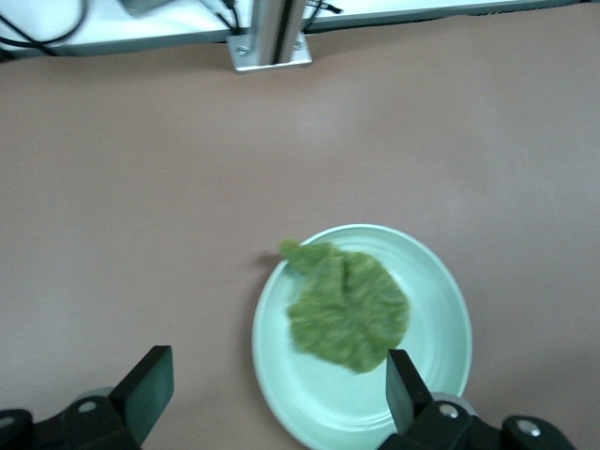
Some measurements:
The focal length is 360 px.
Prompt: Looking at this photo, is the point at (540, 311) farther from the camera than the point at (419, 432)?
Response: Yes.

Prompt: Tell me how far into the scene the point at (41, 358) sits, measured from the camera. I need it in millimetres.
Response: 281

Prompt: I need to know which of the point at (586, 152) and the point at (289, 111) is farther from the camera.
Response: point at (586, 152)

